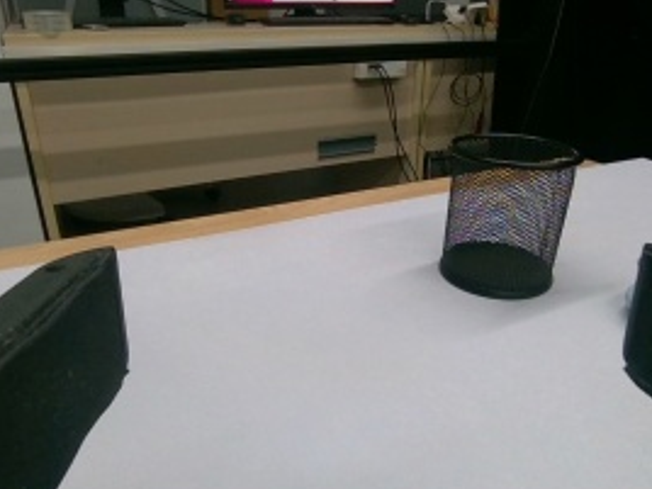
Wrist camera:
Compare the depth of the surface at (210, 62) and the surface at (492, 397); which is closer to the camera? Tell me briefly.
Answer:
The surface at (492, 397) is closer.
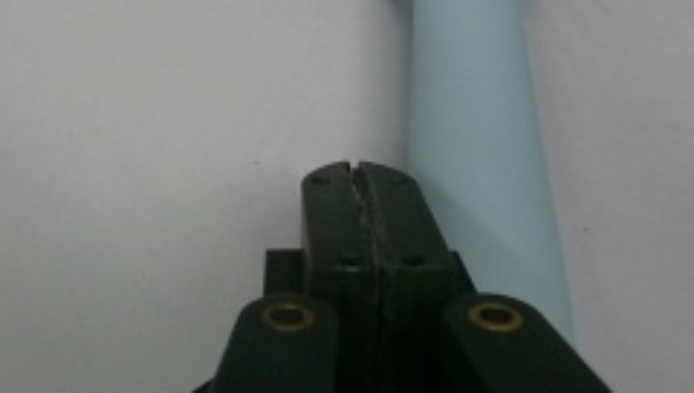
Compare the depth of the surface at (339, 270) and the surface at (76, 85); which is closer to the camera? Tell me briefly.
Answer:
The surface at (339, 270) is closer.
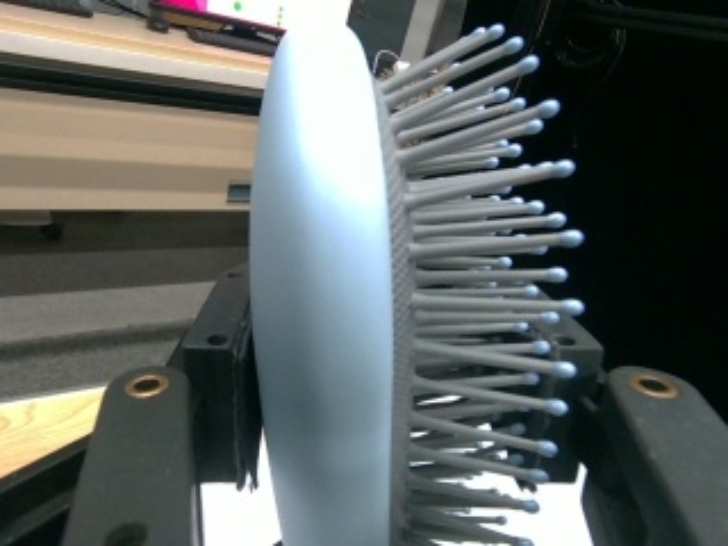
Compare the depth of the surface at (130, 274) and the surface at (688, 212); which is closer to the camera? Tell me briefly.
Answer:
The surface at (688, 212) is closer.
